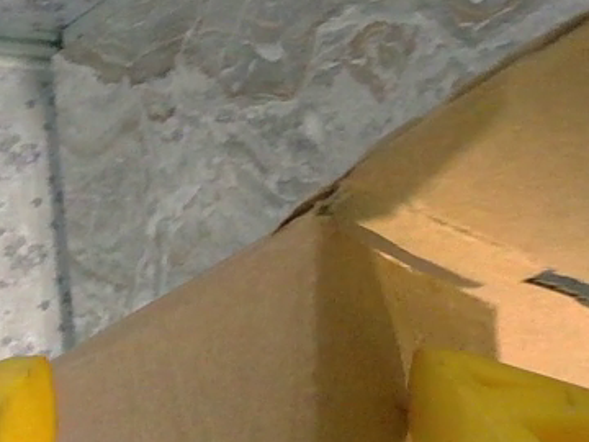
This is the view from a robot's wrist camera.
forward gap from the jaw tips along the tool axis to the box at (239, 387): 0.6 cm
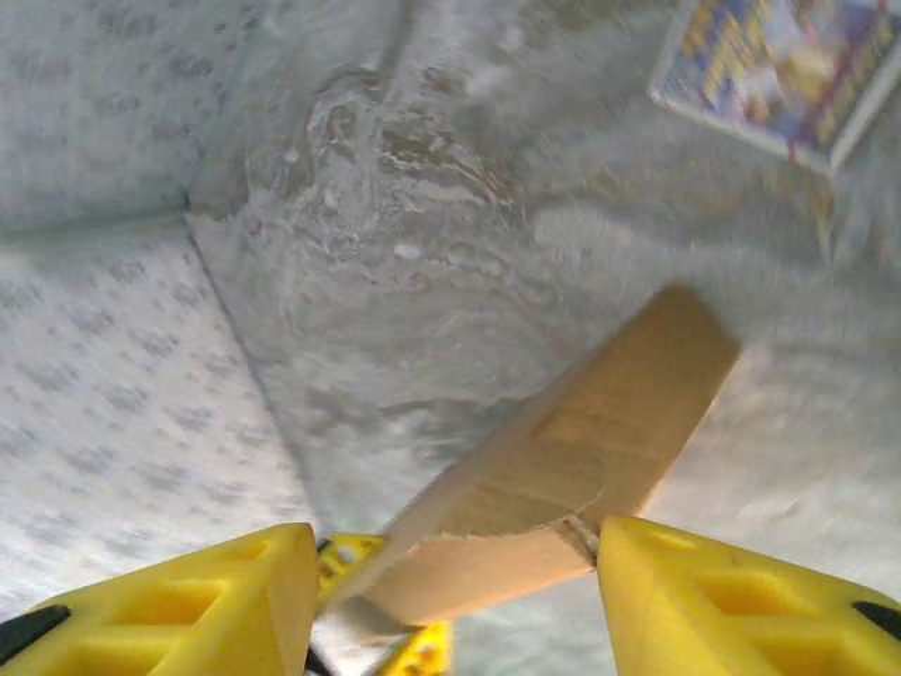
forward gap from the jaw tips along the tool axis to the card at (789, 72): 17.5 cm
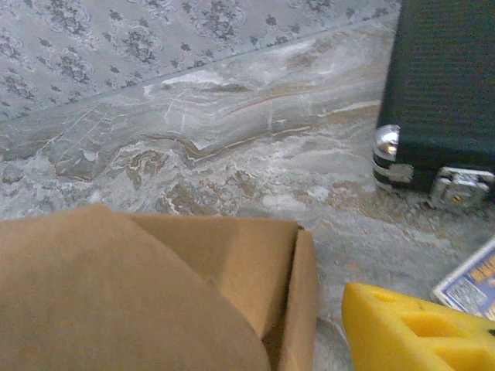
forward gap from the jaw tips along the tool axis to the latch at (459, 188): 8.9 cm
